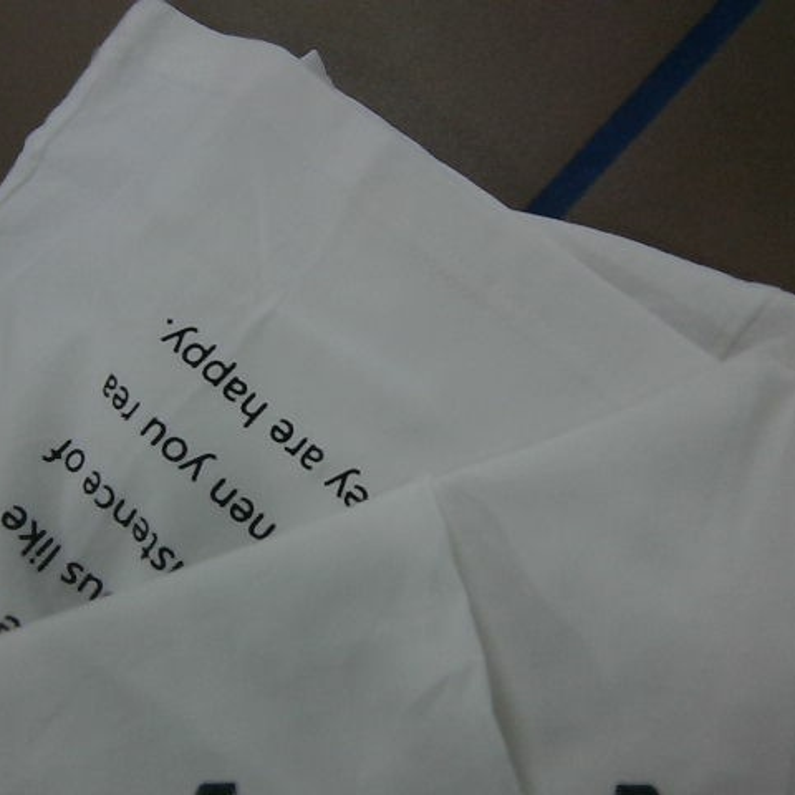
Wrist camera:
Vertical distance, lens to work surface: 19.9 cm.
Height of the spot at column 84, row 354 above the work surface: 0.0 cm.
